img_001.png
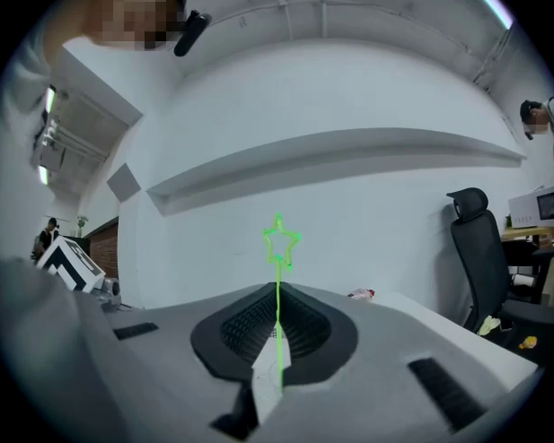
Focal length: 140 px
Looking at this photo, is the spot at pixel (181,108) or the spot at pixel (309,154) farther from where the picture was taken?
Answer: the spot at pixel (181,108)
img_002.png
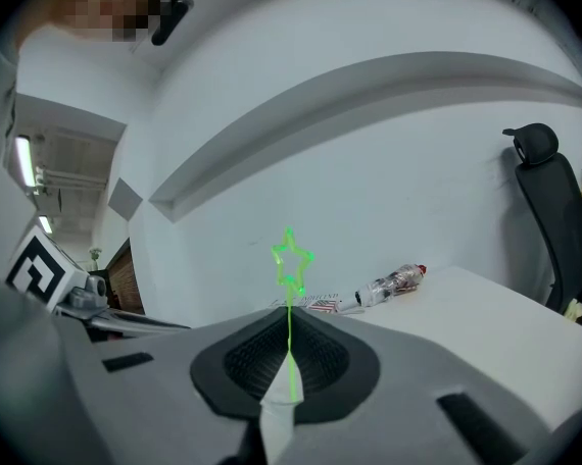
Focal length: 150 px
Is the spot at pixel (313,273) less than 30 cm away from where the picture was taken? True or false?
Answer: false
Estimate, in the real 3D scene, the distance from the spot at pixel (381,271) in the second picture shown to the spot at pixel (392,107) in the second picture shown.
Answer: 63.9 cm
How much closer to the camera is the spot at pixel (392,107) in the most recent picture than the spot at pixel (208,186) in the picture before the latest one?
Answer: 32.6 cm
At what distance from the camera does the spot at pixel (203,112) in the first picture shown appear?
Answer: 69.7 cm
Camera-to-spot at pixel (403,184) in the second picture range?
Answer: 45.0 cm
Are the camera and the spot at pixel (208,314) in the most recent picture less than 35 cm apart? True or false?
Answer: false
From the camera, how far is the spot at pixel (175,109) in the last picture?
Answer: 67.5 cm
